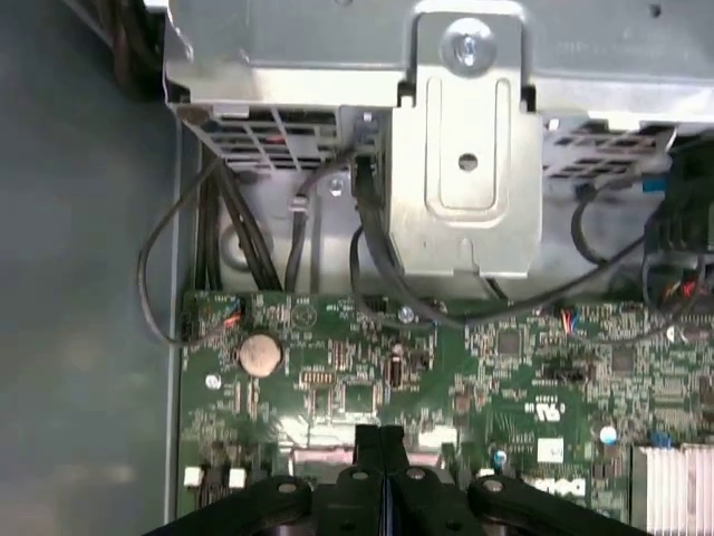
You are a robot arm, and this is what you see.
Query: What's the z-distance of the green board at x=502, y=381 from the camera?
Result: That's 22.0 cm.
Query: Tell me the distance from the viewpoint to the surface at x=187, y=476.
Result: That's 19.9 cm.
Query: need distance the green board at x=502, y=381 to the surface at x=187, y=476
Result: Around 15.5 cm.
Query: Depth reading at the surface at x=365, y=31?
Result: About 14.0 cm from the camera.
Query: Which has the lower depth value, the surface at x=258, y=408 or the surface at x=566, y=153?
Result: The surface at x=566, y=153, it seems.
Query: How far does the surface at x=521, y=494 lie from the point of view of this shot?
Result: Its depth is about 10.0 cm.
